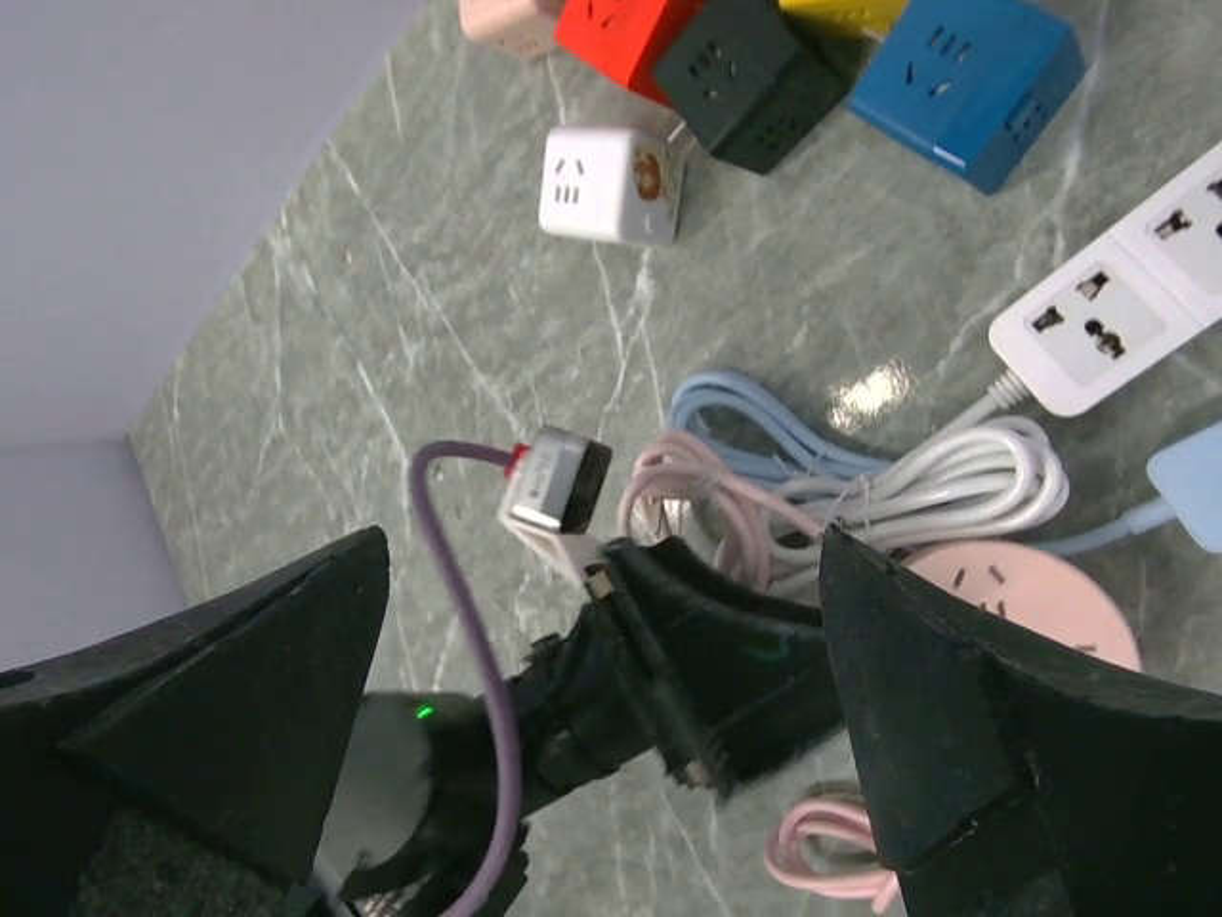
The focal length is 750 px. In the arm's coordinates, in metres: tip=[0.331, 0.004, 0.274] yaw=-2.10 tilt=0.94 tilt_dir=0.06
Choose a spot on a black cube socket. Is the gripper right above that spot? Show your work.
Black cube socket: at (753, 85)
Going straight down, the gripper lands at: (925, 440)
Offset right in the picture: about -0.077 m
Offset up in the picture: about 0.155 m
Picture right, in the arm's axes = (cos(yaw), sin(yaw)) = (cos(-2.10), sin(-2.10)) = (-0.505, -0.863)
Picture up, in the arm's axes = (-sin(yaw), cos(yaw)) = (0.863, -0.505)
Move = offset right * picture right + offset up * picture up = -0.077 * (-0.505, -0.863) + 0.155 * (0.863, -0.505) = (0.173, -0.012) m
Goal = tip + move = (0.331, 0.004) + (0.173, -0.012) = (0.504, -0.008) m
Distance to move = sqrt(0.173^2 + (-0.012)^2) = 0.173 m
Lined up (within 0.02 m)? 0.173 >= 0.02, so no
